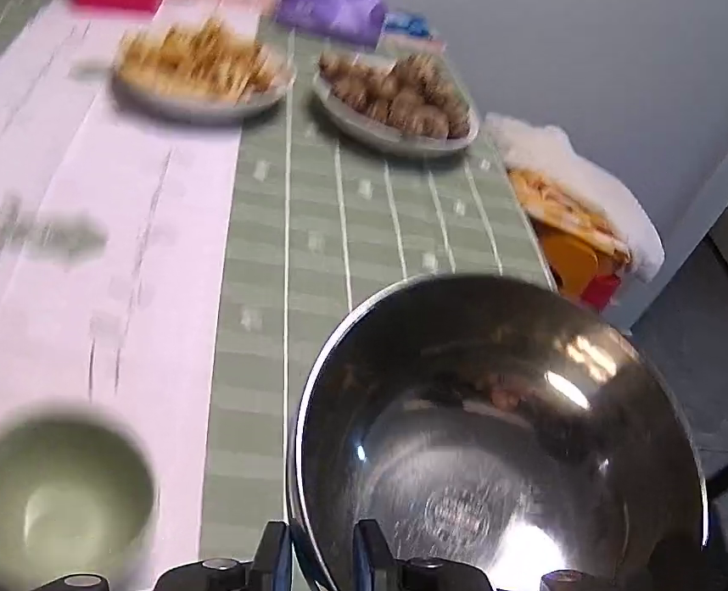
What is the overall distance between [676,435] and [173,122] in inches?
21.32

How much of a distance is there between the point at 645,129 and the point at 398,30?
0.627 metres

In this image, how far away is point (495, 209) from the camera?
643 millimetres

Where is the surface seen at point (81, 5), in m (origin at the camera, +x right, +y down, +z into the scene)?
(-0.366, -0.403, 0.726)

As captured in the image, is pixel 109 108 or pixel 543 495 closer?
pixel 543 495

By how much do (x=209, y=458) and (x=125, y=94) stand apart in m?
0.427

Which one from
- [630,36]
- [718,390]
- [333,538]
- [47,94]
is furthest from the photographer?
[718,390]

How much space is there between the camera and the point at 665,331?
6.389 feet

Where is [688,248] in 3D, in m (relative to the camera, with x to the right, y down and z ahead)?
(0.847, -0.148, 1.504)

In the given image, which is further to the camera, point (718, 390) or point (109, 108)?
point (718, 390)

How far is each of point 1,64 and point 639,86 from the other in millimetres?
1141

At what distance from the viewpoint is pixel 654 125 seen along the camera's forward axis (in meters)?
1.255

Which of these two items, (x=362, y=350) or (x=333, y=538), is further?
(x=362, y=350)

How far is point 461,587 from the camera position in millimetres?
92

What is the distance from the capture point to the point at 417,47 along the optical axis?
0.936m

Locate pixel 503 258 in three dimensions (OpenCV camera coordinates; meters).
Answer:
(0.131, -0.037, 0.587)

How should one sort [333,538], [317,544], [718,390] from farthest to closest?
[718,390], [333,538], [317,544]

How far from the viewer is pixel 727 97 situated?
3.945 ft

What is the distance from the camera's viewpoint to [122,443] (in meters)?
0.288

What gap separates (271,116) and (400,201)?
0.170 m

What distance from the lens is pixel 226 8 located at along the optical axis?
853 mm

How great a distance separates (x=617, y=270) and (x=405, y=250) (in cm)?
67.3

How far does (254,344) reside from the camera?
1.391 ft
